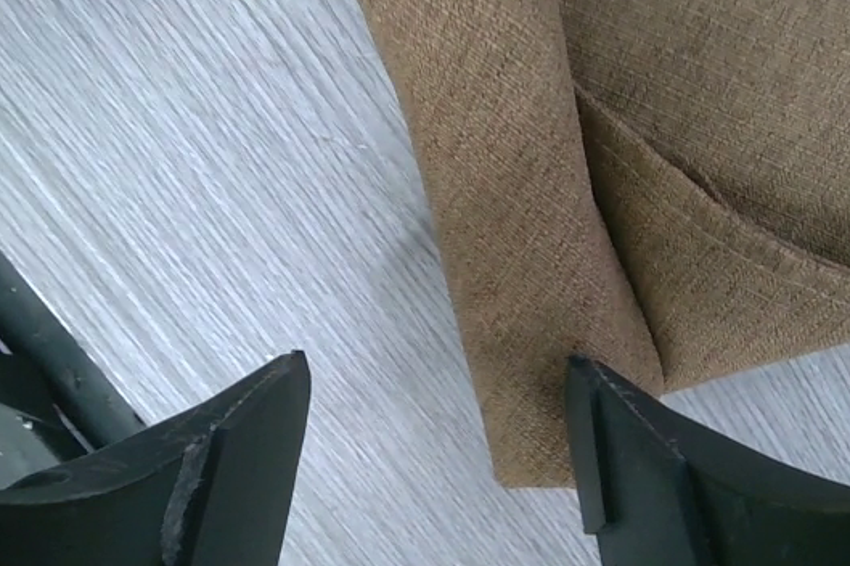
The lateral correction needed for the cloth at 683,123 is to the right.
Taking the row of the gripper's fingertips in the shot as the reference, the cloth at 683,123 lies above it.
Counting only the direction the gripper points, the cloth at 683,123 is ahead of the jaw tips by 5.9 cm.
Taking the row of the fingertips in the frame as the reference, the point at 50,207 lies above it.
